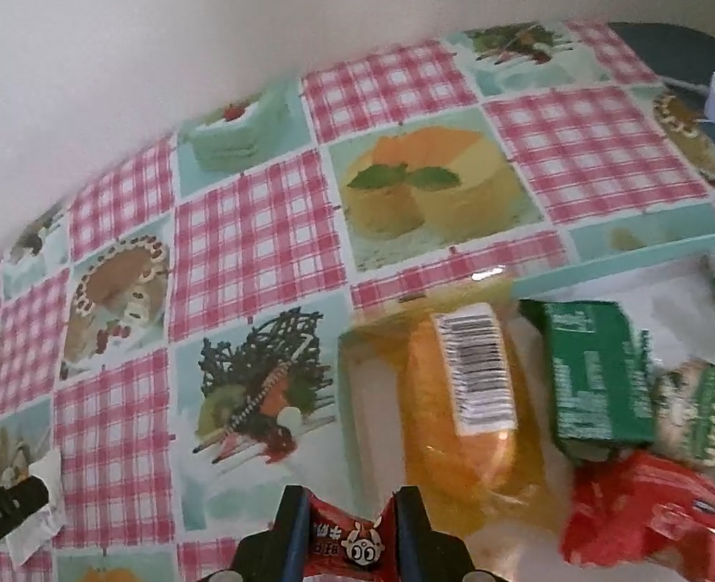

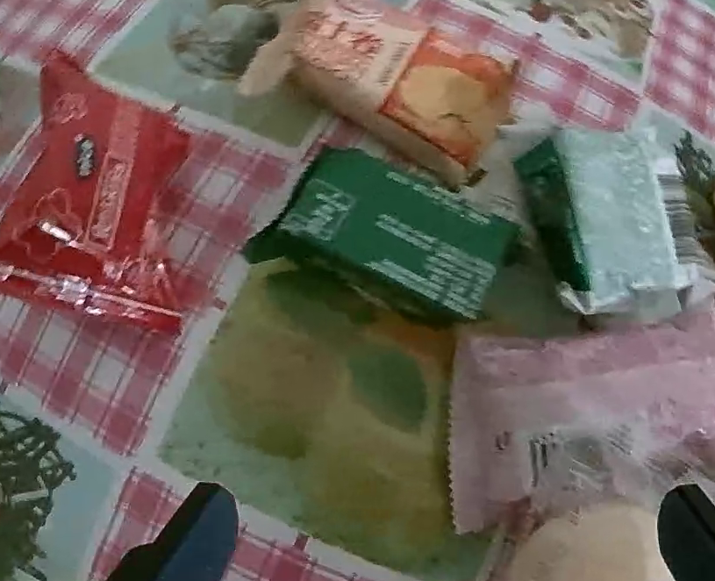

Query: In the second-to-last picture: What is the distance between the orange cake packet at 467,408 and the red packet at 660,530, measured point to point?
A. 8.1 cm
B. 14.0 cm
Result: A. 8.1 cm
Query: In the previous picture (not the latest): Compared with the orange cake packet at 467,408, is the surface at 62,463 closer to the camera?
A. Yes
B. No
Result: B. No
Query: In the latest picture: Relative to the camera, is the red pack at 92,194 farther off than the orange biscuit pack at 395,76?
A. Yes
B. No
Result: B. No
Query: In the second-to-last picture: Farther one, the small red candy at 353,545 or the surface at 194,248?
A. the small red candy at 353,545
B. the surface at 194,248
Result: B. the surface at 194,248
